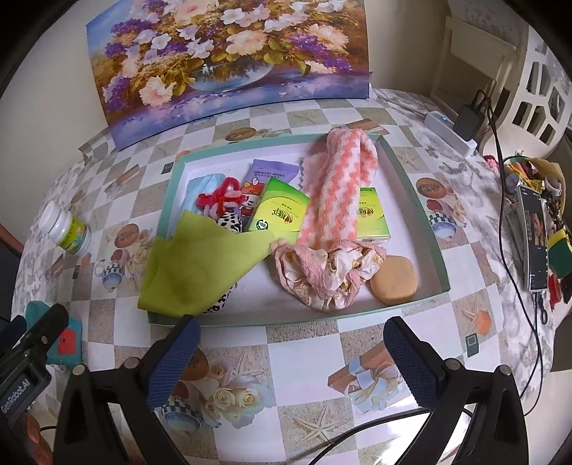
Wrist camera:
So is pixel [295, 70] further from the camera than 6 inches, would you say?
yes
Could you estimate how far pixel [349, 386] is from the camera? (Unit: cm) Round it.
I'd estimate 16 centimeters.
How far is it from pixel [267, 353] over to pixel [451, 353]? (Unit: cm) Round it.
I'd say 19 centimeters.
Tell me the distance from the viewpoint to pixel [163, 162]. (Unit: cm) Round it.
Around 31 centimeters.
